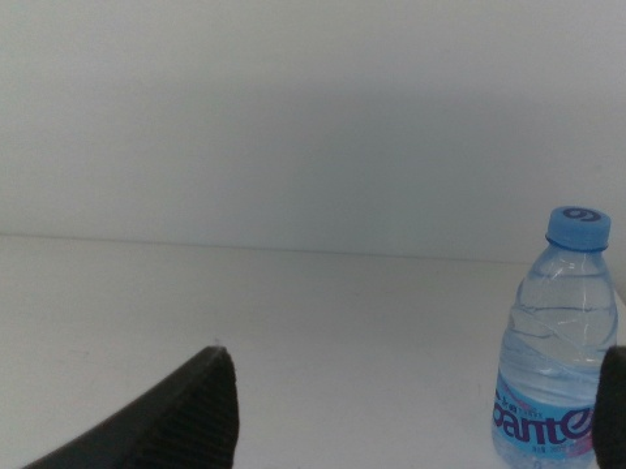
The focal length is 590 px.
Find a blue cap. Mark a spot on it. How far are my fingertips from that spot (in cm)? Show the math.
Where the fingertips would meet: at (418, 391), depth ≈ 11.9 cm
Blue cap: at (578, 226), depth ≈ 30.7 cm
Forward = object depth − fingertip depth = 30.7 − 11.9 = 18.8 cm
Right of the fingertips ≈ 9.4 cm
Down from the fingertips ≈ -3.6 cm
Distance = √(forward² + right² + down²) = √(18.8² + 9.4² + (-3.6)²) = 21.3 cm
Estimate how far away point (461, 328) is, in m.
0.52
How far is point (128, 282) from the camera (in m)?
0.57
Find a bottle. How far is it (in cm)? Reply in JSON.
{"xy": [561, 331], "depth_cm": 32.3}
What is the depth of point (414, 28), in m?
0.56
